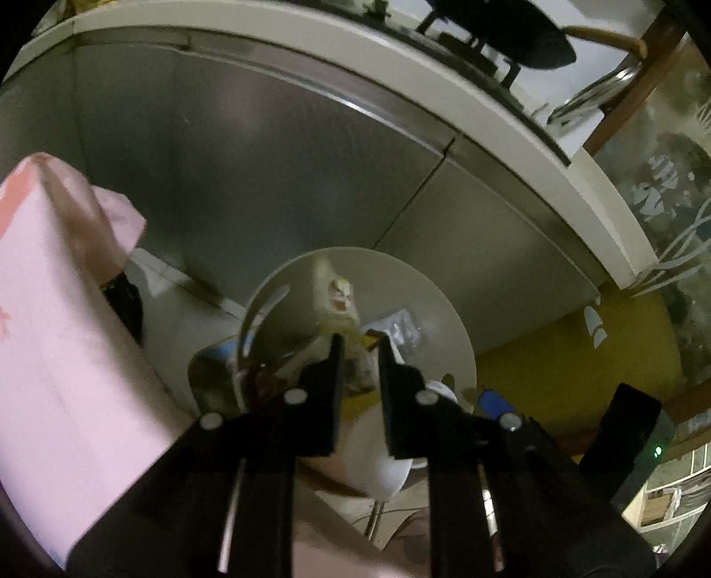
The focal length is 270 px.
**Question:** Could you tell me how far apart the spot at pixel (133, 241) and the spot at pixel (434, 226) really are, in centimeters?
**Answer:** 39.8 cm.

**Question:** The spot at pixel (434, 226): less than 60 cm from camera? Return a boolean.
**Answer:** True

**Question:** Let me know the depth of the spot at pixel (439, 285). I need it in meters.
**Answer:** 0.433 m.

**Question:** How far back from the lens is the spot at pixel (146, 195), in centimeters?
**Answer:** 42.8 cm.

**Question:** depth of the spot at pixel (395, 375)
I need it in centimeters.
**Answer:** 10.1 cm.

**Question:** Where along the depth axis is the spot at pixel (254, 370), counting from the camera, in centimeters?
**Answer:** 18.1 cm.

